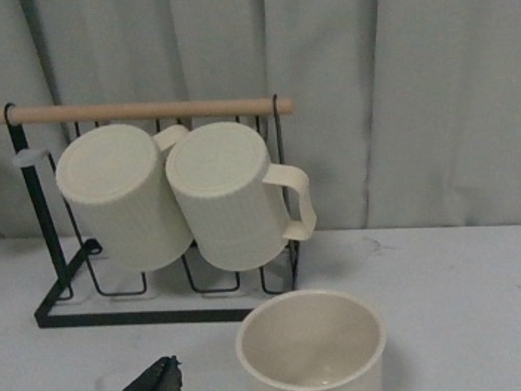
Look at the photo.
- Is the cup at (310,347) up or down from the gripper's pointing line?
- The gripper should go down.
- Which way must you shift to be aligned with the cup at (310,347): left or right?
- The answer is left.
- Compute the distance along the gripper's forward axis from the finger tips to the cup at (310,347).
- I'd say 25.6 cm.
